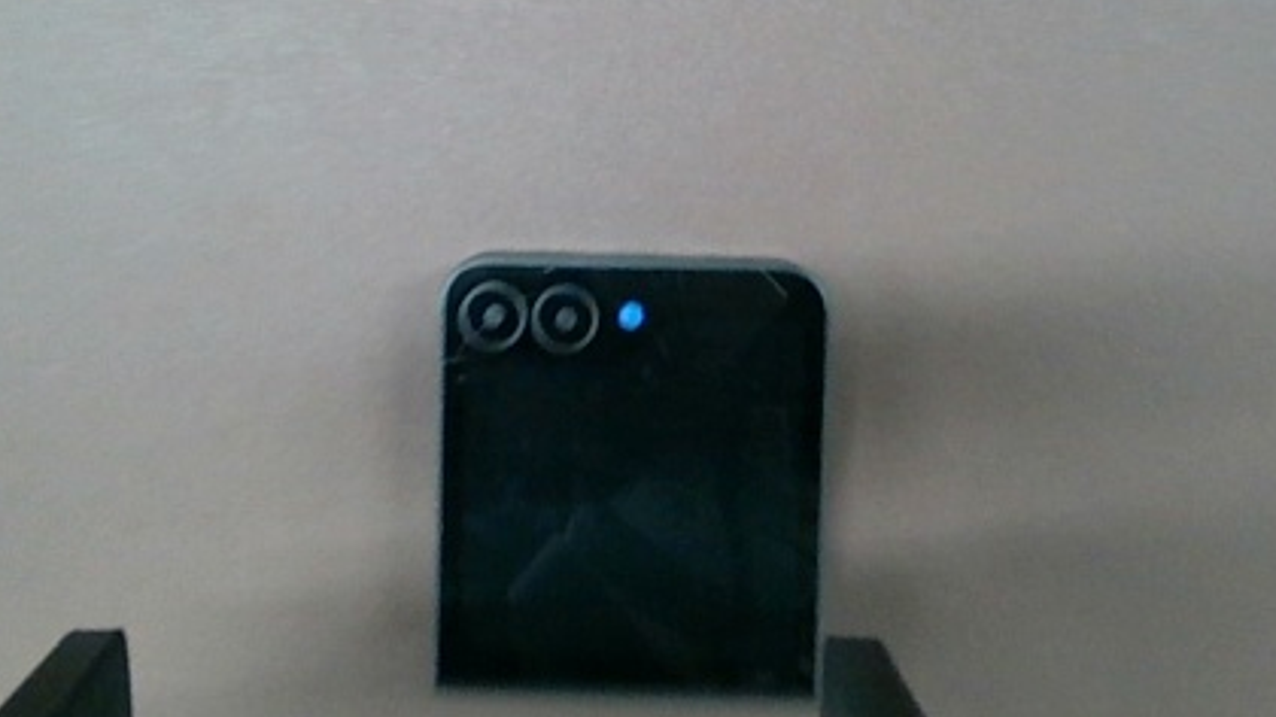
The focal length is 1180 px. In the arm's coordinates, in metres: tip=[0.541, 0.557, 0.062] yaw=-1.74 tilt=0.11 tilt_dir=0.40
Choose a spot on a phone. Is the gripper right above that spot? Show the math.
Phone: pixel (633, 402)
Where the gripper would land: (523, 544)
Offset right in the image ~ 0.021 m
Offset up in the image ~ 0.027 m
Image right, in the arm's axes = (cos(yaw), sin(yaw)) = (cos(-1.74), sin(-1.74)) = (-0.168, -0.986)
Image up, in the arm's axes = (-sin(yaw), cos(yaw)) = (0.986, -0.168)
Move = offset right * image right + offset up * image up = 0.021 * (-0.168, -0.986) + 0.027 * (0.986, -0.168) = (0.023, -0.025) m
New position = tip + move = (0.541, 0.557) + (0.023, -0.025) = (0.564, 0.532) m
Distance to move = sqrt(0.023**2 + (-0.025)**2) = 0.034 m
Lined up (within 0.02 m)? 0.034 >= 0.02, so no
